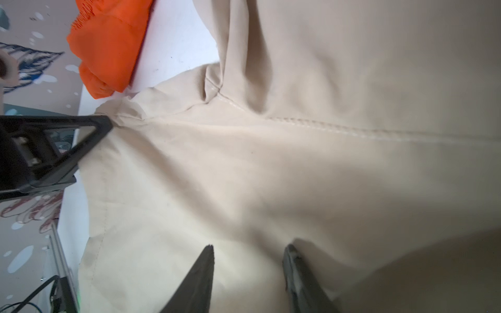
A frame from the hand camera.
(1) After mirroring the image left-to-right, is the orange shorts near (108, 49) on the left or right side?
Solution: Right.
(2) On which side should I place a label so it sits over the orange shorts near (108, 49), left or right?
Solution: Left.
